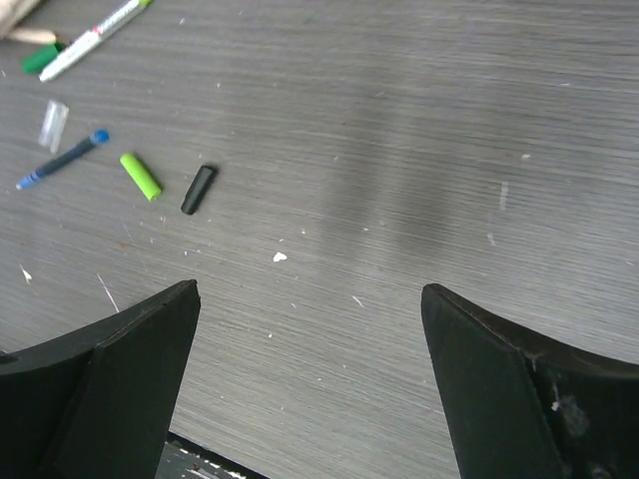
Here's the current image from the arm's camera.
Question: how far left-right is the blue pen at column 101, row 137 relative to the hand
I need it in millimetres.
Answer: left: 172 mm

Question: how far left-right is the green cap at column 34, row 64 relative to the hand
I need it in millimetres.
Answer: left: 231 mm

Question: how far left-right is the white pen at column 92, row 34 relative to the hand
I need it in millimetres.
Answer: left: 169 mm

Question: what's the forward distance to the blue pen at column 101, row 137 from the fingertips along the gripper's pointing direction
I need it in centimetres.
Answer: around 18.9 cm

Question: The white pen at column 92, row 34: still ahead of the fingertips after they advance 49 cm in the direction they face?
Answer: no

